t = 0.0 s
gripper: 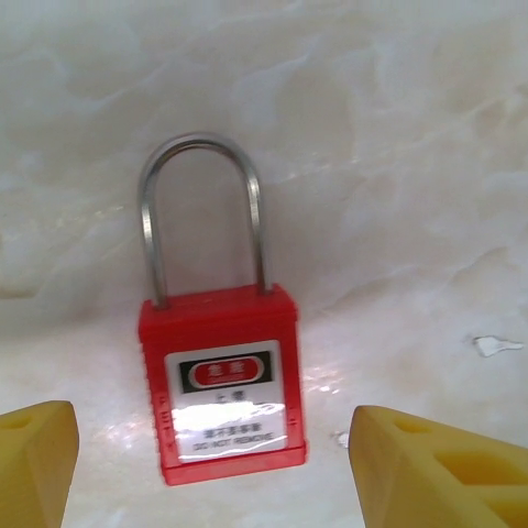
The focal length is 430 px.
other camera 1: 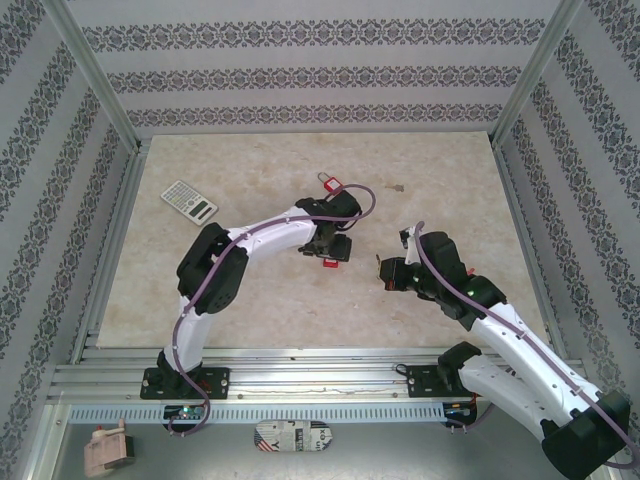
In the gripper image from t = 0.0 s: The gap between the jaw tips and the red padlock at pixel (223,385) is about 1.3 cm.
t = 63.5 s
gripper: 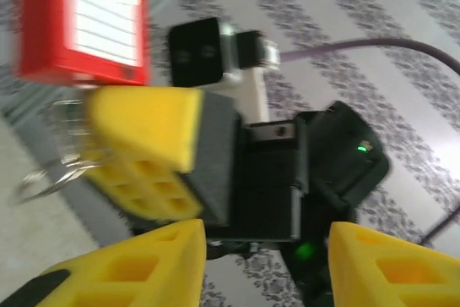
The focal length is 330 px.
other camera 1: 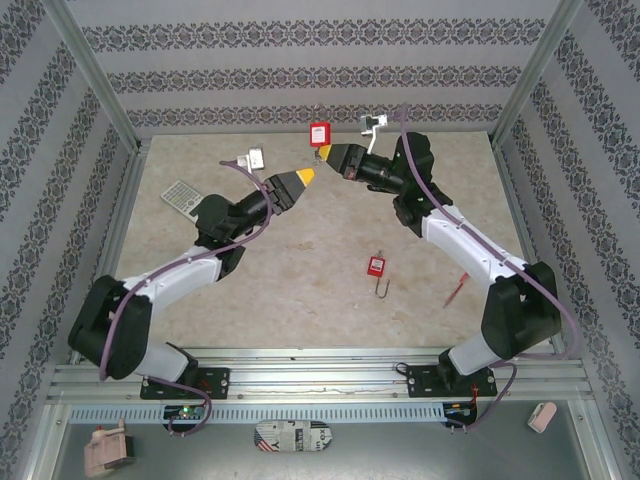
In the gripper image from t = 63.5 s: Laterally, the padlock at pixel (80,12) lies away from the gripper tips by 5.9 cm to the left.
